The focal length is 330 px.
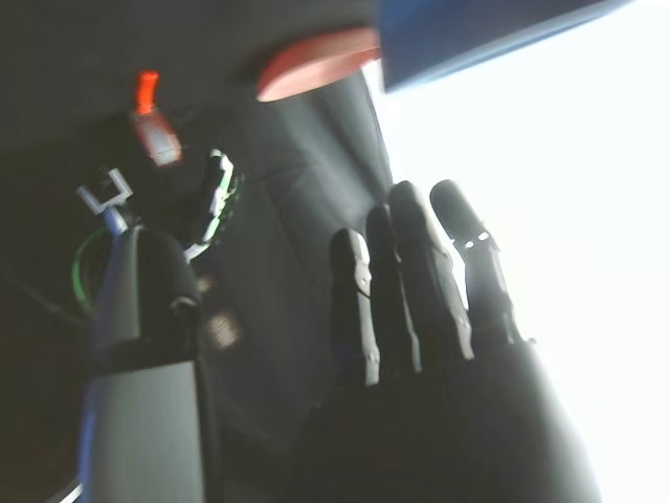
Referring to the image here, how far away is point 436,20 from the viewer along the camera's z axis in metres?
0.148

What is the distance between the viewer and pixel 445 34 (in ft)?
0.485

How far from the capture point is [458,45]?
147 millimetres

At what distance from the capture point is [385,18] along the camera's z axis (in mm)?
165

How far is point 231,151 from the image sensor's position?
0.637 m
